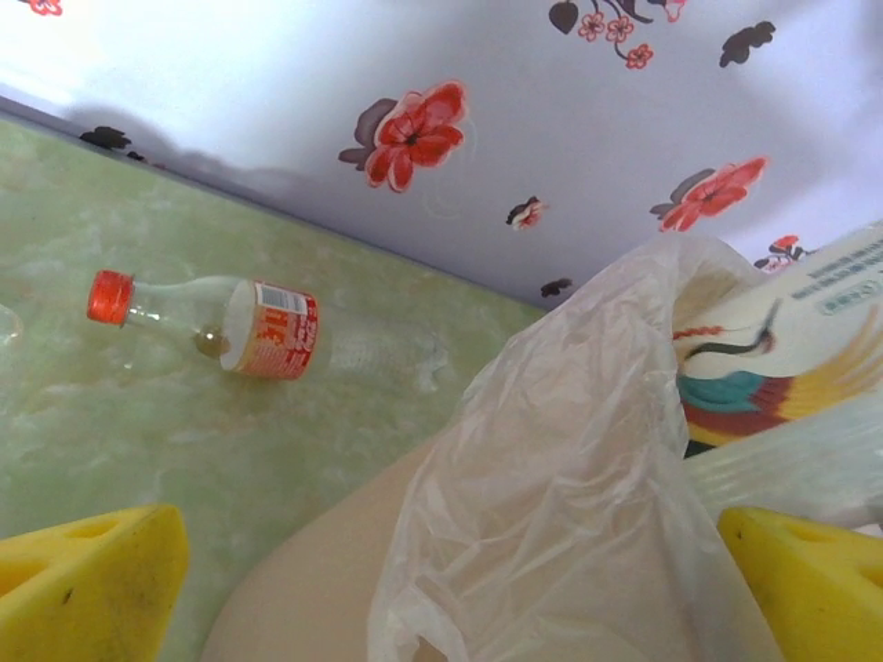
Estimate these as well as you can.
Nudging the red-capped bottle at (228, 327) sideways with fingers on its left side in the camera's view: away from the gripper or toward the gripper?

toward the gripper

With one ping from a sonar on the camera, would it pick up the echo off the red-capped bottle at (228, 327) before the one off the bag liner at (580, 469)?

no

Using clock directions with 12 straight ahead, is the red-capped bottle at (228, 327) nearer 3 o'clock or 9 o'clock for someone behind the camera facing the same way?

9 o'clock

Which of the red-capped bottle at (228, 327) or the bag liner at (580, 469) could a straight wire from the camera reach using the shorter length?

the bag liner

